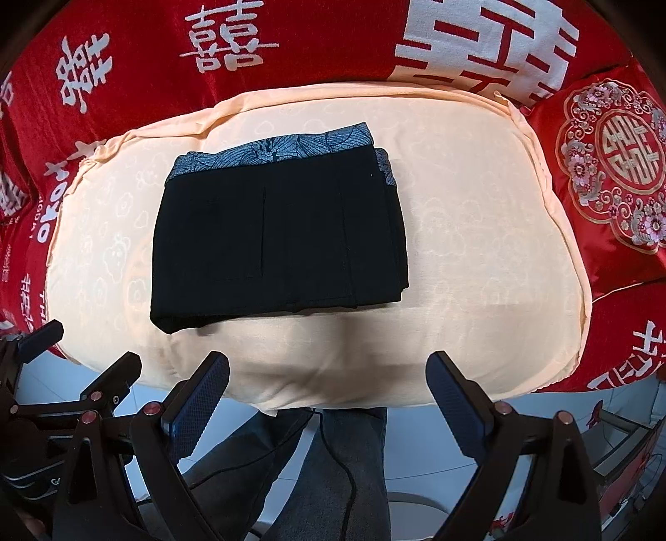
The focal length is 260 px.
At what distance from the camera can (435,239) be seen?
28.8 centimetres

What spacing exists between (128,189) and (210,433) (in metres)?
0.863

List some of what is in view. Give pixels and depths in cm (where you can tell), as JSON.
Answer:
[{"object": "red embroidered pillow", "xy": [616, 167]}, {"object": "peach cushion", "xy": [479, 258], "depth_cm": 28.1}]

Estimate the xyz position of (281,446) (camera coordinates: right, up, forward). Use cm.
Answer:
(-9.6, -33.7, 44.5)

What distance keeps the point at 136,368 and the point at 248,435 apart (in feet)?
1.352

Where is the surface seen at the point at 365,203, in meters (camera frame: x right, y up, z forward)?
(0.034, 0.071, 0.222)

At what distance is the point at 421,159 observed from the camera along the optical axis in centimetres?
30.7

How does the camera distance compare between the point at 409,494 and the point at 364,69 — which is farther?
the point at 409,494

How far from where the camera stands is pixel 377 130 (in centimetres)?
32.0

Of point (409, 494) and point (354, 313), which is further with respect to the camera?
point (409, 494)

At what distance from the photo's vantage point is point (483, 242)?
11.18 inches

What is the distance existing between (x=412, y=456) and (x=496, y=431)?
3.076ft

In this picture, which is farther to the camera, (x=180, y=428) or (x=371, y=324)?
(x=371, y=324)

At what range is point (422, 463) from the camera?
0.737 m

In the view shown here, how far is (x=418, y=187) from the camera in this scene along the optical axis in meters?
0.300

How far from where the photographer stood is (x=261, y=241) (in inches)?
9.05

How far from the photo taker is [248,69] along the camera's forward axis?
0.965ft

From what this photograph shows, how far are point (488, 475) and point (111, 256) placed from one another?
519 mm
